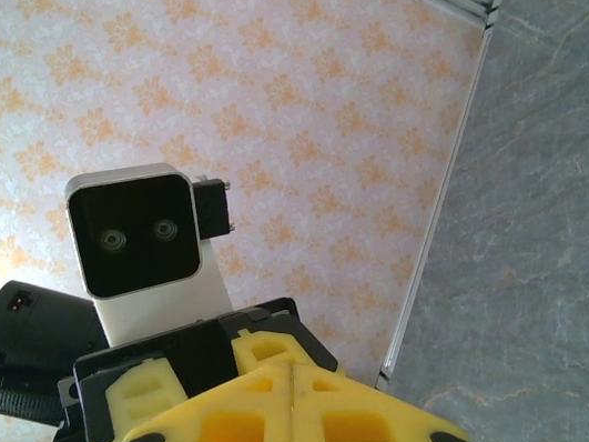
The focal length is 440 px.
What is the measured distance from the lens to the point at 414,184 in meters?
0.766

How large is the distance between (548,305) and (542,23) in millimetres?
378

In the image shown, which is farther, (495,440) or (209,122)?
(209,122)

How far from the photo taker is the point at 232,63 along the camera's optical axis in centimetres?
67.3

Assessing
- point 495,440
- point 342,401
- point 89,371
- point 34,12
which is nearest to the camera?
point 342,401

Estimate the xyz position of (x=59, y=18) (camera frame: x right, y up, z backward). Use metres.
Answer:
(-0.334, 0.287, -0.609)

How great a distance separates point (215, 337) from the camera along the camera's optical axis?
164 millimetres

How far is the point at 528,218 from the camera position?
500 mm

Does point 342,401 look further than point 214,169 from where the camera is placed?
No

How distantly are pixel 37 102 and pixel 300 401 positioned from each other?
680 mm

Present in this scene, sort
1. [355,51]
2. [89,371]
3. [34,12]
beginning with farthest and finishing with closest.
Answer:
[355,51]
[34,12]
[89,371]

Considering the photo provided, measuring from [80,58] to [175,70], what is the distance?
13.3 cm

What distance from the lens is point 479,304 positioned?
0.535 meters

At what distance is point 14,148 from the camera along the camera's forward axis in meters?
0.610

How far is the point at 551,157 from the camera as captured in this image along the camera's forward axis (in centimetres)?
49.4

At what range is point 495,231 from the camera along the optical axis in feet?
1.791

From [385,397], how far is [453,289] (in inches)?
21.99

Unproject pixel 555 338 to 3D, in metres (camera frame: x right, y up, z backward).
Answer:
(0.258, -0.116, -0.425)

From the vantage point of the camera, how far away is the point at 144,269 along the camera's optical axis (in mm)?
160

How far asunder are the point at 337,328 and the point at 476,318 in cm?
27.4

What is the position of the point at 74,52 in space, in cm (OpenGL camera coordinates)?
(-31.5, 24.1, -61.8)

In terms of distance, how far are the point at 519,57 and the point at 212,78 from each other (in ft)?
1.461

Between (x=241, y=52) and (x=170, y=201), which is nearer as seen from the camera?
(x=170, y=201)
